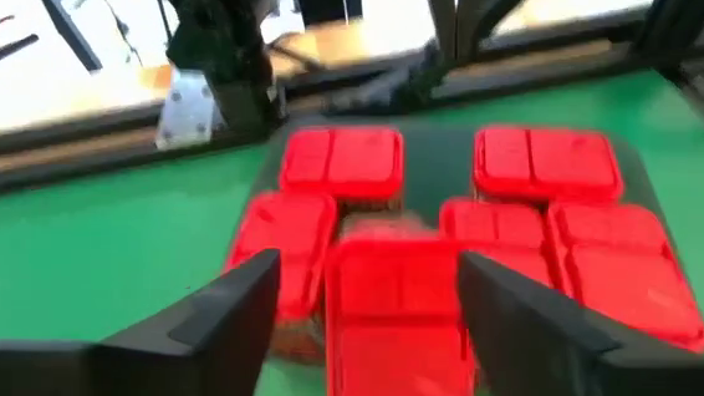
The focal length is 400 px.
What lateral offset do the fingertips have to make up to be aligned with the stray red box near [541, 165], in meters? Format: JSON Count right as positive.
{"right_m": 0.086}

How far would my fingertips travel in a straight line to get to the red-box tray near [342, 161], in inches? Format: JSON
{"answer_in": 4.2}

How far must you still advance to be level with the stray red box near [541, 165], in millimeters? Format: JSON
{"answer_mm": 84}

